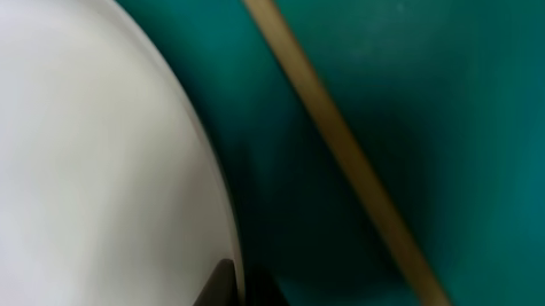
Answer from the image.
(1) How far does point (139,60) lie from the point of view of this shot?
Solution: 10.9 cm from the camera.
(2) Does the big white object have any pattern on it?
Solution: No, its visible surface looks plain and smooth.
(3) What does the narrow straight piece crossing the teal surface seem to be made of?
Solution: possibly wood or bamboo
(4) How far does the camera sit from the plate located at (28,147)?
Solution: About 12.1 cm.
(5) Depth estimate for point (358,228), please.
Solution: Roughly 10.3 cm from the viewpoint.
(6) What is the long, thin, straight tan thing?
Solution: a stick or rod
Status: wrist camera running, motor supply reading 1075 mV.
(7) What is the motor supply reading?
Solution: The motor supply reading is 1075 mV.
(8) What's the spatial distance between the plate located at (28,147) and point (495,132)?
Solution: Around 14.1 cm, point to point.
